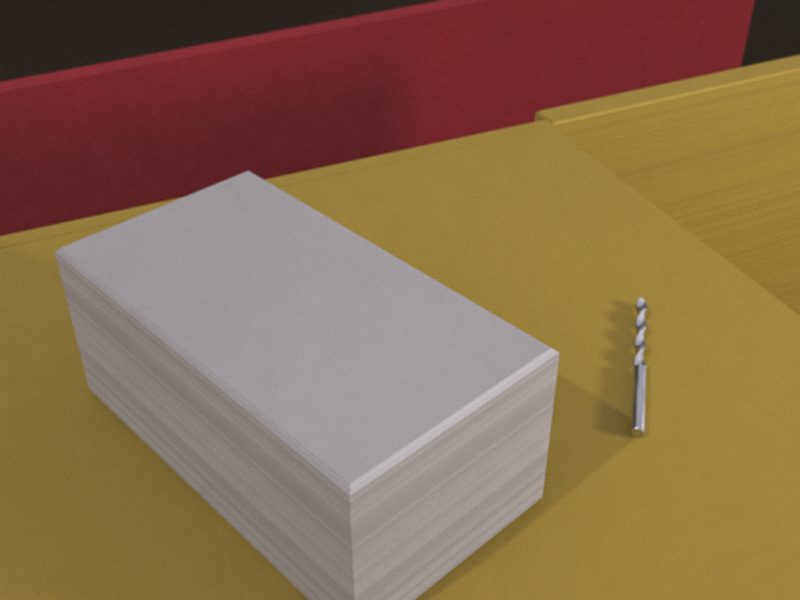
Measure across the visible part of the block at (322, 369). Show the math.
True span ≈ 12.1 cm
Edge pixels: (155, 209), (494, 534)
Span in pixels = √((494 − 155)² + (534 − 209)²) = 470 px
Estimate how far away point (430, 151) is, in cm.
38.9
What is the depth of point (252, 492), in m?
0.21
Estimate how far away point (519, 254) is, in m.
0.33
